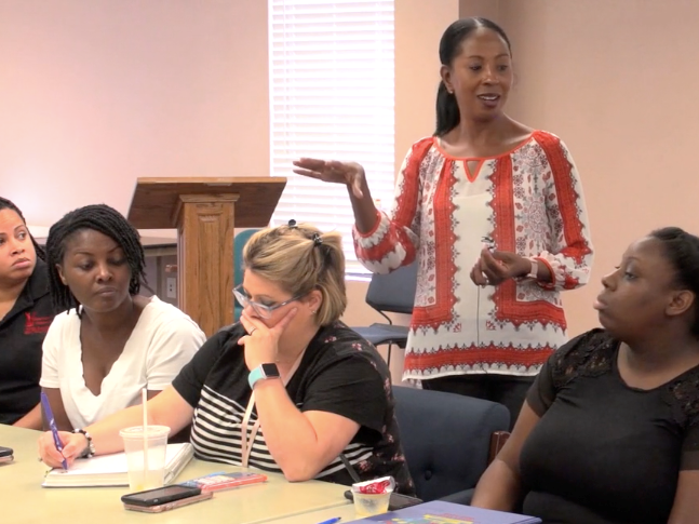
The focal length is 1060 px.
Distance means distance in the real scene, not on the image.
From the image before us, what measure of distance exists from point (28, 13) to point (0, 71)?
20.0 inches

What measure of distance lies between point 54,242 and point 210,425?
0.89 meters

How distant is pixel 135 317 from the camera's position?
3044 mm

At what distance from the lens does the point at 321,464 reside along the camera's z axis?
7.55ft

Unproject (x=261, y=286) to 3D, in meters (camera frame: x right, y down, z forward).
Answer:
(-0.21, 0.06, 2.55)

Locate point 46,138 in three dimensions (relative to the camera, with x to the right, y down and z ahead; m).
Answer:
(-2.17, -0.88, 7.69)

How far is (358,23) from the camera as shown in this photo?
6262 millimetres

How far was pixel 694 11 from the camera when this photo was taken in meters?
5.08

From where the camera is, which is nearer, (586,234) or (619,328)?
(619,328)

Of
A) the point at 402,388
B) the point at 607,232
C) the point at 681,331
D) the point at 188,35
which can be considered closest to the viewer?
the point at 681,331

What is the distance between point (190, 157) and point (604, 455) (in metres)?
5.12

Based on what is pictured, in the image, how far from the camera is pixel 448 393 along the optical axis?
8.98 ft

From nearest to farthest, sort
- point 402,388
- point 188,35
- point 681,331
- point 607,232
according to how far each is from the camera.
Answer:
point 681,331, point 402,388, point 607,232, point 188,35

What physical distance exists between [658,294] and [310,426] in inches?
31.9

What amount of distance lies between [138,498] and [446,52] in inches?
61.3

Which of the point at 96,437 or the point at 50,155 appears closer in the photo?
the point at 96,437

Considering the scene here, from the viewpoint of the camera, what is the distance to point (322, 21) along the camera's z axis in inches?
252

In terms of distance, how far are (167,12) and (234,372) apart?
16.0 feet

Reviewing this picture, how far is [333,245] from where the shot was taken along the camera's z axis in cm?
261

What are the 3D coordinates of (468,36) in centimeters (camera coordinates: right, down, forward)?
(33, -62, 294)

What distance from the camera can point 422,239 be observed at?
3.01 metres

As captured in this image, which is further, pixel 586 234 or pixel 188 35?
pixel 188 35

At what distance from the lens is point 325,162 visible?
2.88 metres
